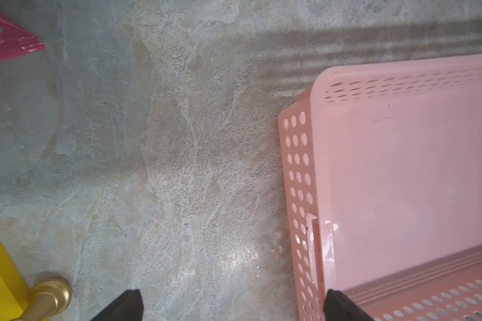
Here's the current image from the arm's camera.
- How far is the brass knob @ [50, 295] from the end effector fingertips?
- ~172 millimetres
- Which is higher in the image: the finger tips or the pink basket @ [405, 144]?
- the pink basket @ [405, 144]
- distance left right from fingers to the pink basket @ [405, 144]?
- right by 203 millimetres
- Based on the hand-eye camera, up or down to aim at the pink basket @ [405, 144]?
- up
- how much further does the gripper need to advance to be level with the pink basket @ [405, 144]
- ~171 millimetres
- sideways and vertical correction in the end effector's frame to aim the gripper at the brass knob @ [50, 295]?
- left by 152 millimetres and down by 66 millimetres
